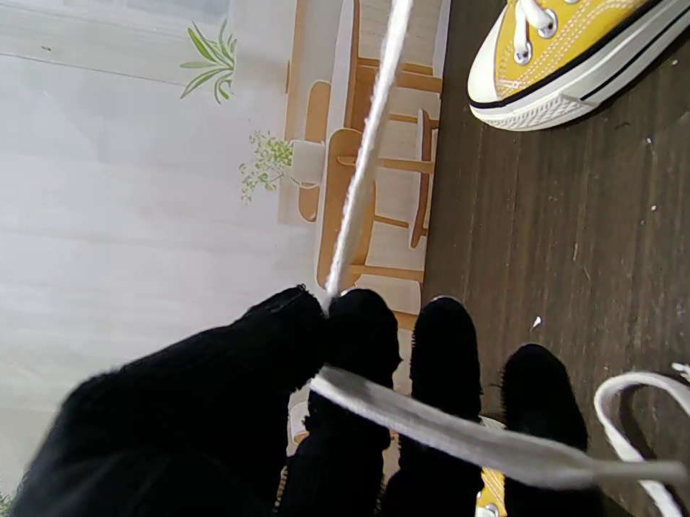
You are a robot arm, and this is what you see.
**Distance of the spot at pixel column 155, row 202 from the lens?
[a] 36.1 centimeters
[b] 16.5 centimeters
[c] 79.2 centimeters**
a

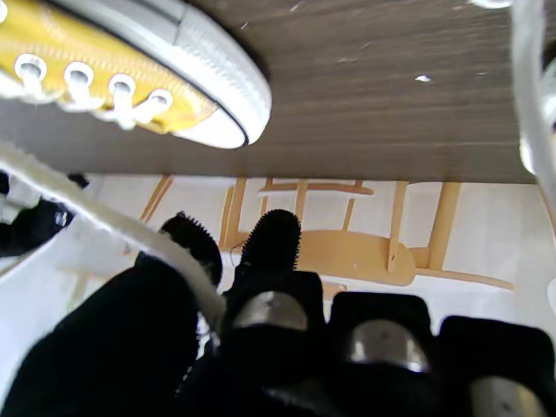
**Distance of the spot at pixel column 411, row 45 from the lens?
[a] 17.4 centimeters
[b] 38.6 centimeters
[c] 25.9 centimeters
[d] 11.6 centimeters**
a

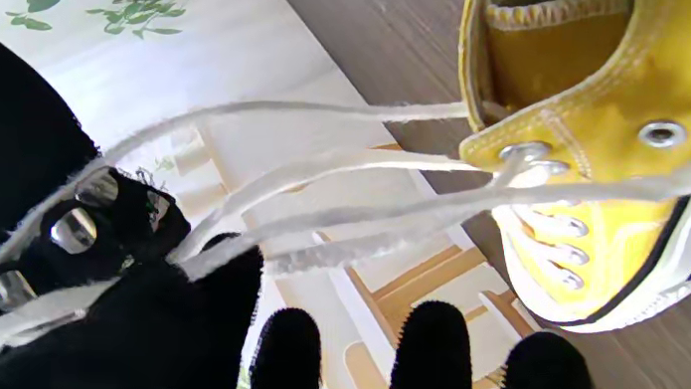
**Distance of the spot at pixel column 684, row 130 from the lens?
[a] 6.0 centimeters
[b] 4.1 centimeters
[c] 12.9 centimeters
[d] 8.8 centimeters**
c

